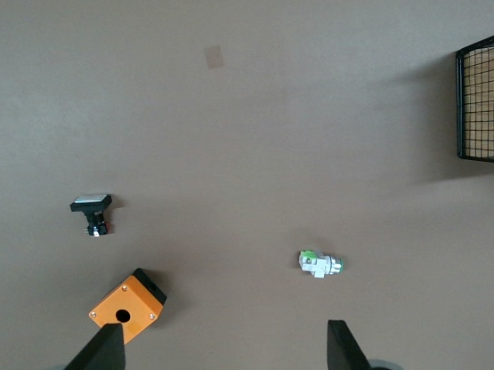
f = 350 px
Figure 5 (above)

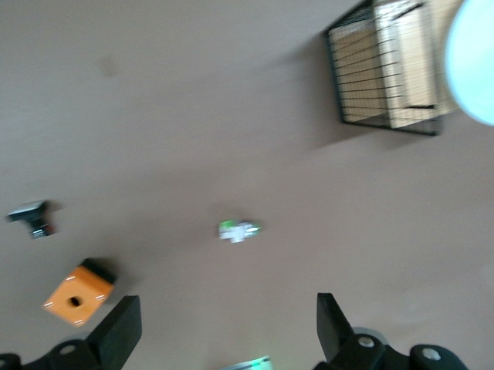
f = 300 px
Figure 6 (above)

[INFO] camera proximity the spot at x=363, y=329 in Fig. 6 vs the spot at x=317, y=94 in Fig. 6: the spot at x=317, y=94 in Fig. 6
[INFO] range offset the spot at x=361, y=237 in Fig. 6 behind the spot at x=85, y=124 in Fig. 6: 10.7 cm
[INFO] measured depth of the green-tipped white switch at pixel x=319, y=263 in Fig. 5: 51.2 cm
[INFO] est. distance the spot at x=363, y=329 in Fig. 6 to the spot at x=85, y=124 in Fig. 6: 69.7 cm
